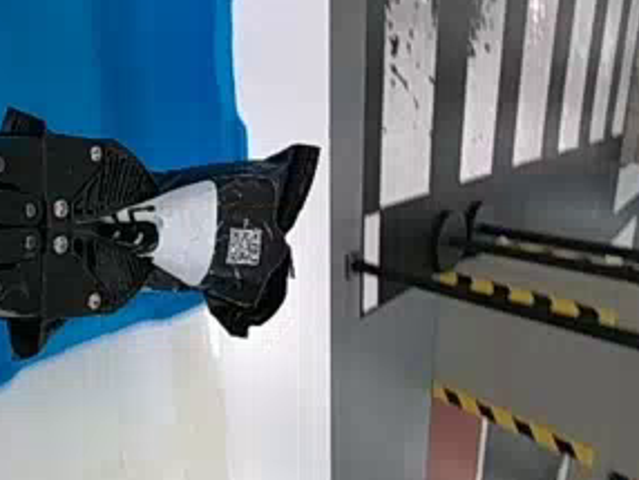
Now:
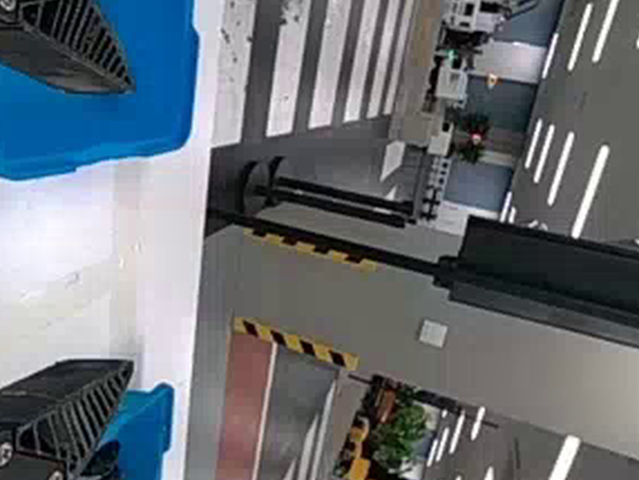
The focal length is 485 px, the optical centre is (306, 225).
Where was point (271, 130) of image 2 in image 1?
[465, 174]
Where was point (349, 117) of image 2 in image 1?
[565, 145]
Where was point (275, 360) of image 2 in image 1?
[488, 430]
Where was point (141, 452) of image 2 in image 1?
out of view
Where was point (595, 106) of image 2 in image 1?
out of view
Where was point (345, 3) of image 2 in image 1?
[549, 17]
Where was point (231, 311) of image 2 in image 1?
[430, 376]
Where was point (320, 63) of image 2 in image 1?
[522, 91]
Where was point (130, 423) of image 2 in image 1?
out of view
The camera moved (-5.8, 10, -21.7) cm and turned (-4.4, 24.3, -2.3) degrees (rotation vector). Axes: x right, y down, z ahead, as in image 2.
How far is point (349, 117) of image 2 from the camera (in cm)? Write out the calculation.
Match in image 1: (565, 145)
Lens distortion: small
Corrected for the turn = (565, 145) rotated by (4.4, -24.3, 2.3) degrees = (343, 123)
Disparity in x = 343 - 349 = -6 px, too small to triangulate
Estimated depth ≈ 444.2 cm
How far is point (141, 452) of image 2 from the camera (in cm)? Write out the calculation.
Match in image 1: out of view, so can't triangulate
Estimated depth ≈ 64.9 cm
